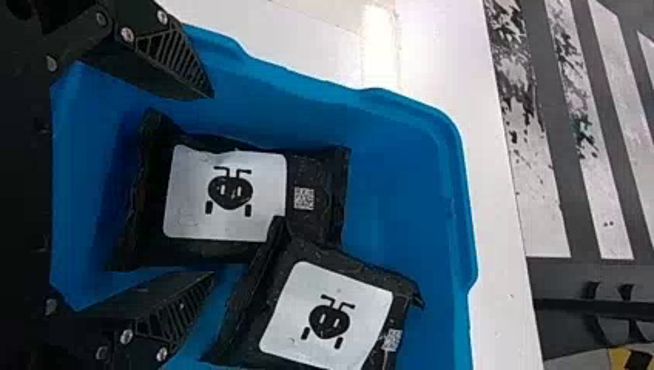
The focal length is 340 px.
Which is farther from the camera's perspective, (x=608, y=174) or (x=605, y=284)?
(x=608, y=174)

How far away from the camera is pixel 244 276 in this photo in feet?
0.625

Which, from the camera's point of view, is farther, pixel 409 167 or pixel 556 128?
pixel 556 128

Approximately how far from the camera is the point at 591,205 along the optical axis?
6.604ft

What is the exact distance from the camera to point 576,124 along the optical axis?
85.87 inches

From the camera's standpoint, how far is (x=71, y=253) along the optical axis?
15.1 centimetres

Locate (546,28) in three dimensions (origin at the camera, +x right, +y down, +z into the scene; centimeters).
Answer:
(150.7, -109.0, 232.3)

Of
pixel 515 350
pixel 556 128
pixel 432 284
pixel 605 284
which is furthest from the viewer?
pixel 556 128

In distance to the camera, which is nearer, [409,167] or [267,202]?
[267,202]

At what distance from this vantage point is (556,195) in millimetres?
1853

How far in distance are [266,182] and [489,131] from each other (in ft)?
0.979

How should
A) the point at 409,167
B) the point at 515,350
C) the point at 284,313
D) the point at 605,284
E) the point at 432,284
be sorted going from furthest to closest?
the point at 605,284
the point at 515,350
the point at 409,167
the point at 432,284
the point at 284,313

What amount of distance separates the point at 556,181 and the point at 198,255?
2175mm

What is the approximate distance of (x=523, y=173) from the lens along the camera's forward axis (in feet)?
5.742

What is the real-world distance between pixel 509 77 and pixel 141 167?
2159 millimetres

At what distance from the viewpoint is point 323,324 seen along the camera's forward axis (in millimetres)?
191

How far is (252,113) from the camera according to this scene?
21.1cm

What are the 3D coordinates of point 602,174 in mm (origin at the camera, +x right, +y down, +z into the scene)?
(1785, -58, 2188)

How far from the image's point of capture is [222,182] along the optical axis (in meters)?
0.192

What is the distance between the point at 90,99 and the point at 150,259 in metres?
0.086

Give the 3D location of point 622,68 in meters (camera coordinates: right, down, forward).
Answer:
(2.480, -0.984, 2.834)

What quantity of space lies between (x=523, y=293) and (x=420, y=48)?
283mm

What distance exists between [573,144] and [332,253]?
245.8 centimetres
